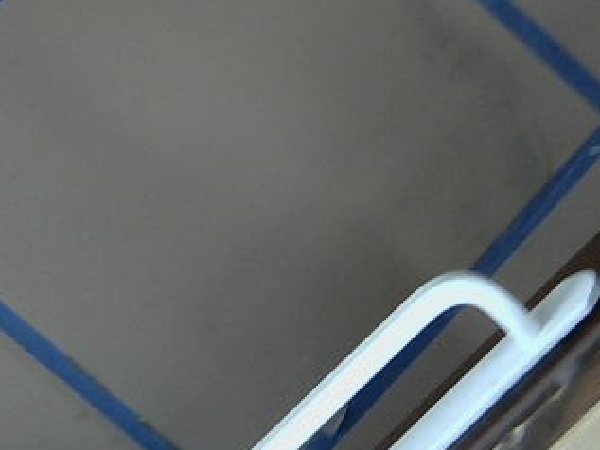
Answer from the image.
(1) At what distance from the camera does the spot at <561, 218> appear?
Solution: 39.3 centimetres or so.
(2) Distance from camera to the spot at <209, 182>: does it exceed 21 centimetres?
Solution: Yes.
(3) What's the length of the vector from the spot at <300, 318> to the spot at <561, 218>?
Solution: About 12.4 centimetres, straight-line.
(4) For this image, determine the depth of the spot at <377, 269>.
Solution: Depth: 39.4 centimetres.
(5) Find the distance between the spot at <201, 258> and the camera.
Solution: The depth is 38.9 centimetres.
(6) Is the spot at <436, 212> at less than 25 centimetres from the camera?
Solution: No.
